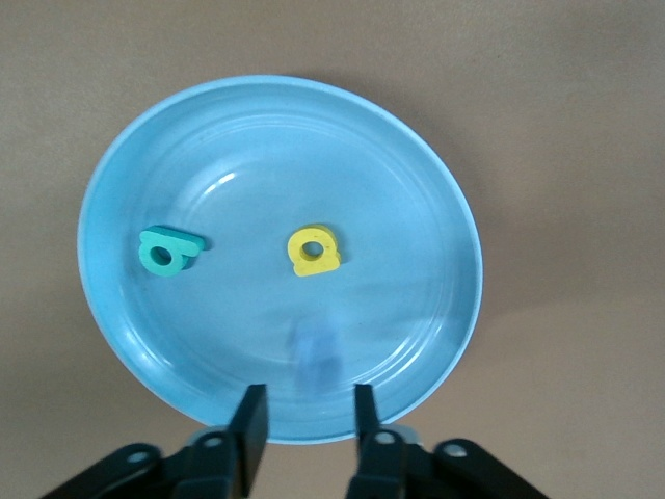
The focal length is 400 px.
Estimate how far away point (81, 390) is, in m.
0.262
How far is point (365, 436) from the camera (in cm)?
12.0
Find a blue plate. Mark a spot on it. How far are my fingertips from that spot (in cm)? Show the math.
Where the fingertips would meet: pixel (310, 406), depth: about 16.4 cm
Blue plate: pixel (282, 156), depth: about 19.1 cm
Forward = object depth - fingertip depth = 19.1 - 16.4 = 2.7 cm
Right of the fingertips: about -1.5 cm
Down from the fingertips: about -10.9 cm
Straight-line distance = sqrt(forward^2 + right^2 + down^2) = sqrt(2.7^2 + (-1.5)^2 + (-10.9)^2) = 11.3 cm
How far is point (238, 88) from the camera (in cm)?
16.7
